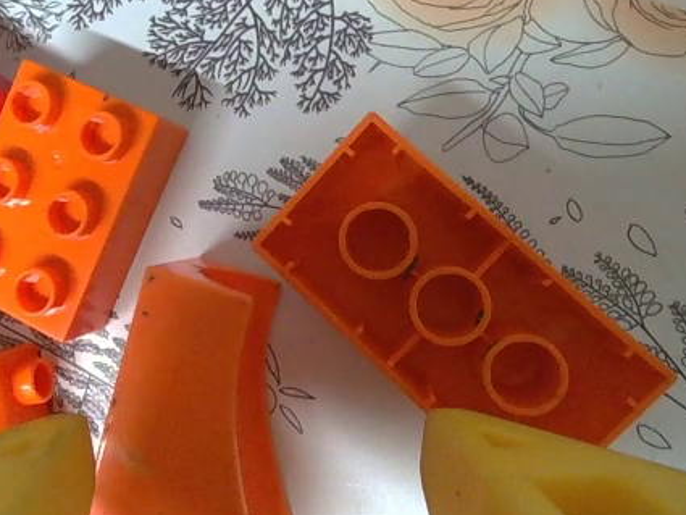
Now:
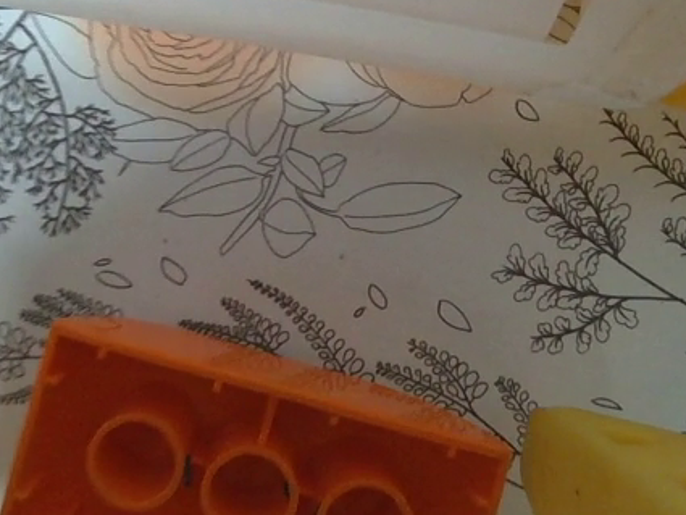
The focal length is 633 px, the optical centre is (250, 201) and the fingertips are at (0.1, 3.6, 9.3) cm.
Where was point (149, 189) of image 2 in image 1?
[392, 87]
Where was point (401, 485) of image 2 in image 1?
[567, 359]
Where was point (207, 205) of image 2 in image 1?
[439, 108]
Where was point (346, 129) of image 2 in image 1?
[573, 63]
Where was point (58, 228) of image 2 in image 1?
[311, 107]
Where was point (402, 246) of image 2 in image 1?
[606, 171]
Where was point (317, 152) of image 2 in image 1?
[543, 79]
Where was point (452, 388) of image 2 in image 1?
[628, 302]
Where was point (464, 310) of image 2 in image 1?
[652, 237]
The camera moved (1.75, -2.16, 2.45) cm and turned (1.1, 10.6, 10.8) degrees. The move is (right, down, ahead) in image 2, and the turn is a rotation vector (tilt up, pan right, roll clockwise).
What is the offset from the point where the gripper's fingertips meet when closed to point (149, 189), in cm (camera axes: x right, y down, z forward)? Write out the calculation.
In image 1: (392, 87)
Lens distortion: small
With the camera's turn undone = (392, 87) rotated by (-1.1, -10.6, -10.8) degrees = (251, 89)
Disparity in x = 251 − 149 = 102 px
Pixels from centre = 251 − 250 = 1 px
Depth = (focal length × move right − pixels from centre × move ahead) ÷ disparity = (633 × 1.75 − 1 × 2.45) ÷ 102 = (1107.75 − 2.45) ÷ 102 = 1105.3 ÷ 102 = 10.8 cm
Right of the camera = (x − centre x) × depth ÷ focal length = (149 − 250) × 10.8 ÷ 633 = -1.7 cm
Down from the camera = (y − centre y) × depth ÷ focal length = (189 − 201) × 10.8 ÷ 633 = -0.2 cm
From the fingertips = (right, down, depth) − fingertips = (-1.7, -0.2, 10.8) − (0.1, 3.6, 9.3) = (-1.8, -3.8, 1.5) cm
Between the fingers? no
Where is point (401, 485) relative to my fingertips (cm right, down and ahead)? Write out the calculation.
In image 1: (567, 359)
Lens distortion: small
With the camera's turn undone = (567, 359) rotated by (-1.1, -10.6, -10.8) degrees = (456, 312)
Disparity in y = 312 − 485 = -173 px
Pixels from centre = 312 − 201 = 111 px
Depth = (focal length × move down − pixels from centre × move ahead) ÷ disparity = (633 × (-2.16) − 111 × 2.45) ÷ (-173) = (-1367.28 − 271.95) ÷ (-173) = -1639.23 ÷ (-173) = 9.5 cm
Right of the camera = (x − centre x) × depth ÷ focal length = (401 − 250) × 9.5 ÷ 633 = 2.3 cm
Down from the camera = (y − centre y) × depth ÷ focal length = (485 − 201) × 9.5 ÷ 633 = 4.3 cm
From the fingertips = (right, down, depth) − fingertips = (2.3, 4.3, 9.5) − (0.1, 3.6, 9.3) = (2.2, 0.7, 0.2) cm
Between the fingers? maybe
